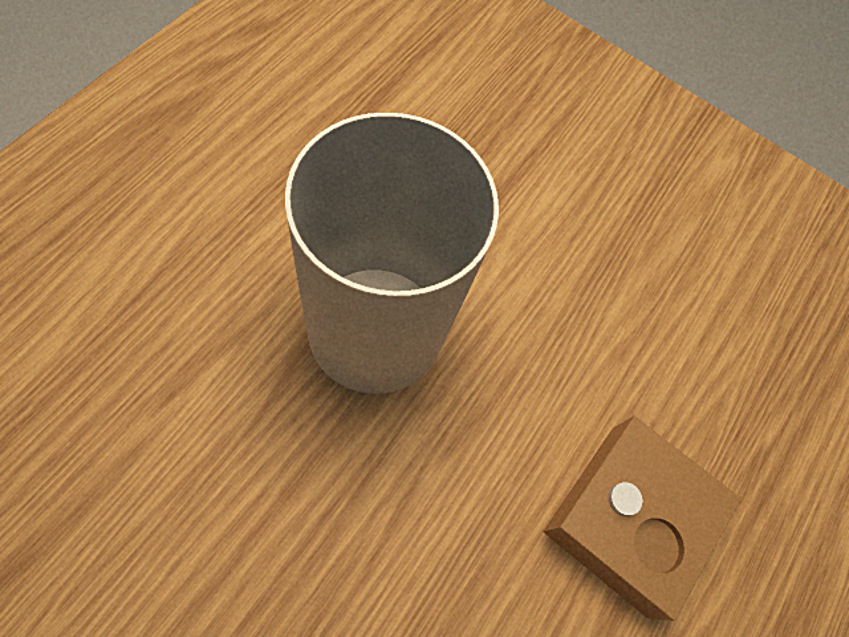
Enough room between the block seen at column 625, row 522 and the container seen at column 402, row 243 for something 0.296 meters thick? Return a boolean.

false

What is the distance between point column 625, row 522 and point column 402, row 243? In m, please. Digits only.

0.269

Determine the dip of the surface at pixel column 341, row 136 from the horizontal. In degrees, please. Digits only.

90

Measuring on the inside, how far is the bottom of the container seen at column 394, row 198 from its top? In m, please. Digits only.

0.199

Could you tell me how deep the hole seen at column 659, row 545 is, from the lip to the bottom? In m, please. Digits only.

0.009

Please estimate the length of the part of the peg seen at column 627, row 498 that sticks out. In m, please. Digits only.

0.007

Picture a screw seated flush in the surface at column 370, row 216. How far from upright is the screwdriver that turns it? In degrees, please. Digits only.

89

